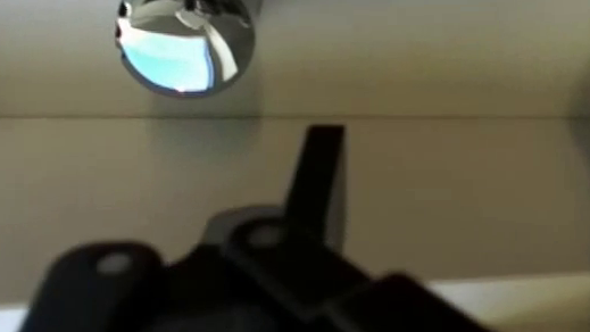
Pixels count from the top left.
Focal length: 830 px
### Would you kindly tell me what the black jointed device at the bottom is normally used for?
Grasping and holding objects.

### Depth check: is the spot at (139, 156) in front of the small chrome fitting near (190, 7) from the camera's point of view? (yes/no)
no

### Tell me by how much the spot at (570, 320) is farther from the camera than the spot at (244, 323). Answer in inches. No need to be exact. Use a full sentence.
The additional distance from the camera to the spot at (570, 320), beyond the spot at (244, 323), is 6 inches.

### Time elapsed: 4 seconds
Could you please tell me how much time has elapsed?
The time elapsed is 4 seconds.

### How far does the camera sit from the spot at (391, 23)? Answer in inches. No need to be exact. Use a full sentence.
Judging by eye, the spot at (391, 23) is 12 inches from the camera.

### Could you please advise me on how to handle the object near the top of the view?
Please grip it gently to avoid scratching its polished surface.

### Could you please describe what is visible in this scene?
A shiny, rounded metallic object sits near the top of the view, to the left of centre, against a plain pale surface. Dark gripper parts reach up from the bottom of the picture. The image is somewhat blurry, and a thin horizontal line crosses the pale background.

